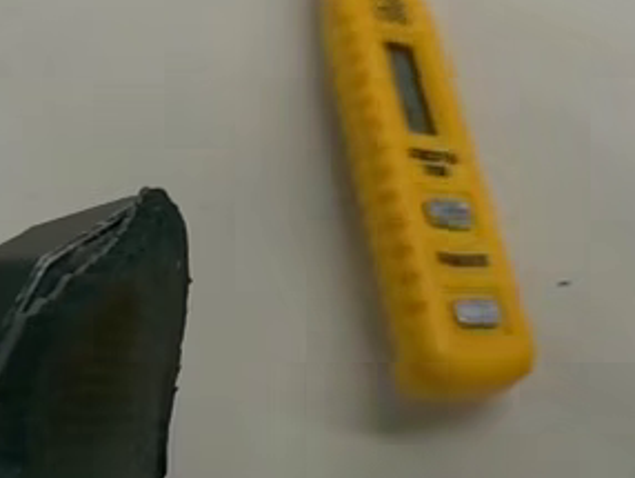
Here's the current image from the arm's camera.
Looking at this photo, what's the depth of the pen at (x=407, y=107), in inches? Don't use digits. five inches
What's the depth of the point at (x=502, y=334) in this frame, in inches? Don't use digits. four inches
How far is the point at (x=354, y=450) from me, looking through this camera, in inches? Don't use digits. four inches
